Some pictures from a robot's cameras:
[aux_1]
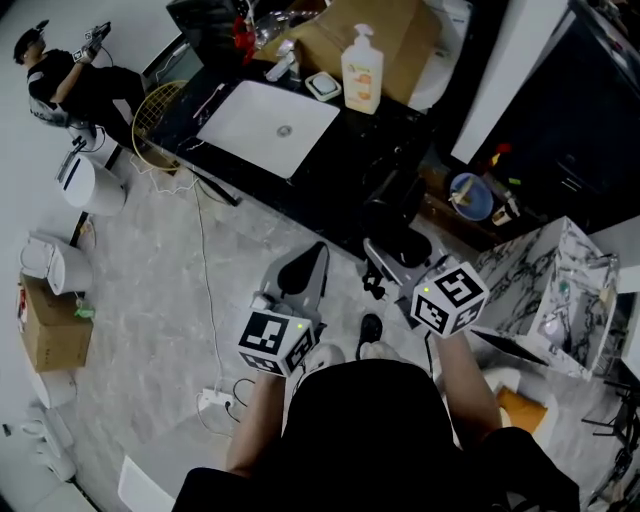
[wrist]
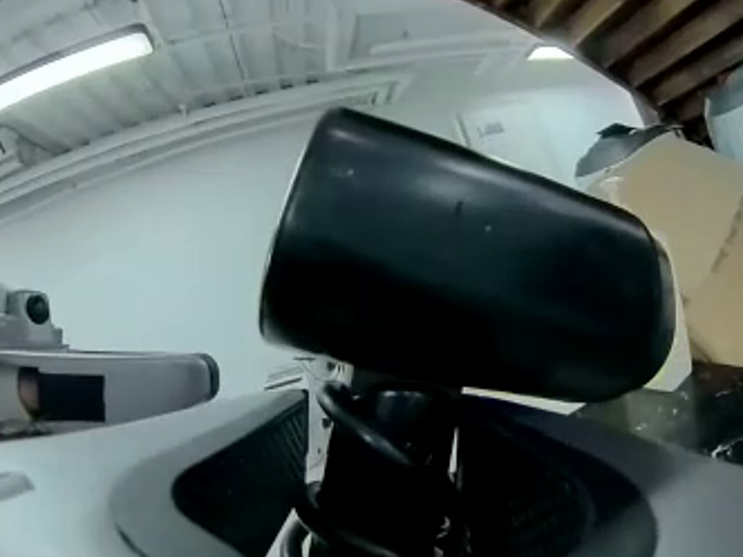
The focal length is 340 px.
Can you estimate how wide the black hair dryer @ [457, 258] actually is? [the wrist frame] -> Approximately 5.7 cm
